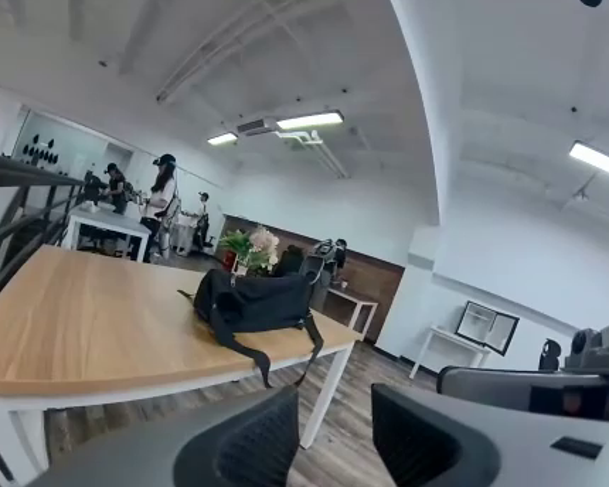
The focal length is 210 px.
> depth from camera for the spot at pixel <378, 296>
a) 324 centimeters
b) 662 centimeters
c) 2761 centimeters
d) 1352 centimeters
a)
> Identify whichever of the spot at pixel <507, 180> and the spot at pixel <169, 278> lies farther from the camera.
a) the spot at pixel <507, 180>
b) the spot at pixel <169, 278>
a)
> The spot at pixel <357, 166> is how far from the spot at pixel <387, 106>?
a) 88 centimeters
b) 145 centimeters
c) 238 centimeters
b)
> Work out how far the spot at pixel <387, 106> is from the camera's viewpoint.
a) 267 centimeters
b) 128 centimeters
a)
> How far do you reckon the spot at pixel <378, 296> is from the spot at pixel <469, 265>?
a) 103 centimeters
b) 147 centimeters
b)
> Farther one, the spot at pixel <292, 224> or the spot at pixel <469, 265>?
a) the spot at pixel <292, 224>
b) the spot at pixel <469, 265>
a)
